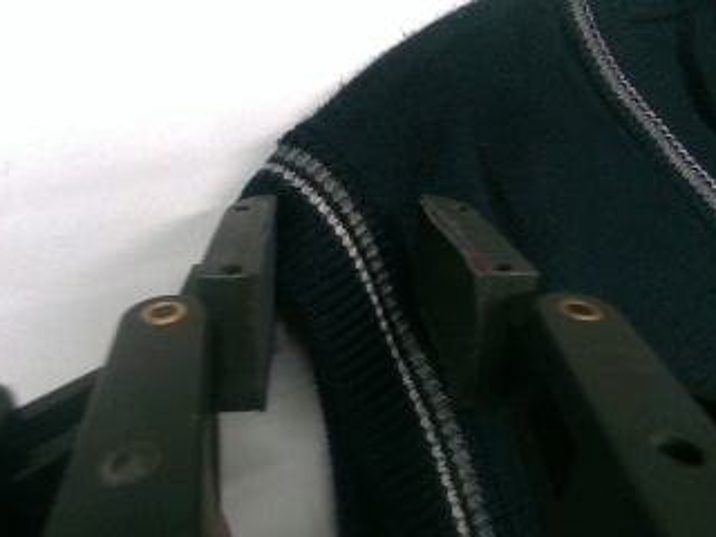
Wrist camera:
Roughly how far is the spot at pixel (x=227, y=104) from the spot at pixel (x=672, y=285) in the actual scene?
A) 12.8in B) 5.3in C) 8.2in
B) 5.3in
How far apart, point to point, are the spot at pixel (x=130, y=383) and the spot at pixel (x=276, y=184)?
A) 2.5in B) 5.4in C) 1.2in D) 11.5in
A) 2.5in
Camera-to-spot at pixel (x=130, y=383) range?
A) 3.5in B) 5.2in C) 2.4in
C) 2.4in
What distance separates the spot at pixel (x=672, y=285) from the camera?
A) 10.3in B) 34.4in C) 18.8in D) 5.6in
D) 5.6in
Checking: how far is the spot at pixel (x=690, y=309) from the spot at pixel (x=618, y=50)?
A) 3.3in B) 5.0in
A) 3.3in
Let me know the depth of the spot at pixel (x=690, y=309).
A) 5.6in B) 17.7in C) 9.9in
A) 5.6in
